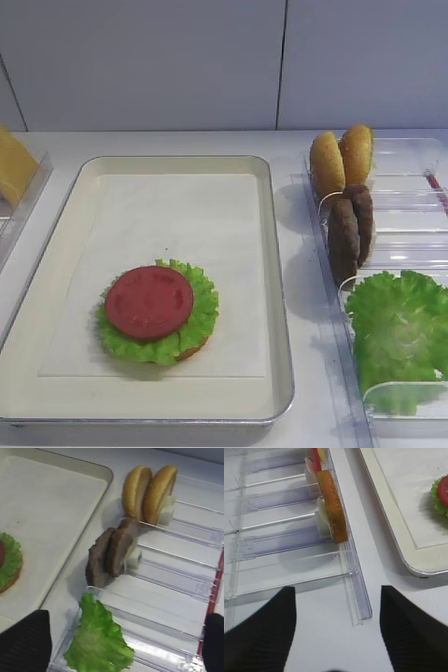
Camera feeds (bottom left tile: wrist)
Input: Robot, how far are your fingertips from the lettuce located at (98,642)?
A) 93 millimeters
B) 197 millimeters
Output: B
